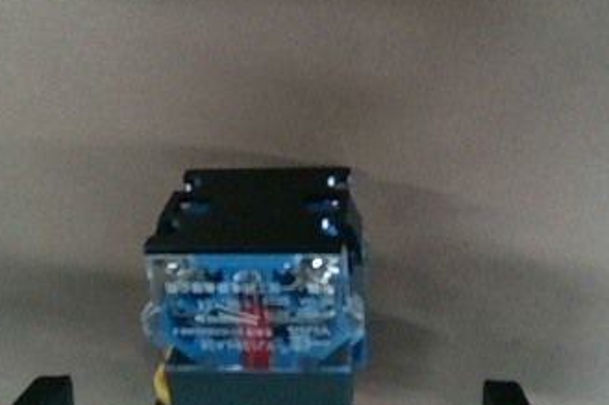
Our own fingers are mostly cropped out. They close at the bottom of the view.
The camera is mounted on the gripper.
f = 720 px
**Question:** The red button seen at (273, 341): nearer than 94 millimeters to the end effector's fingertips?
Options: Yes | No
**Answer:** Yes

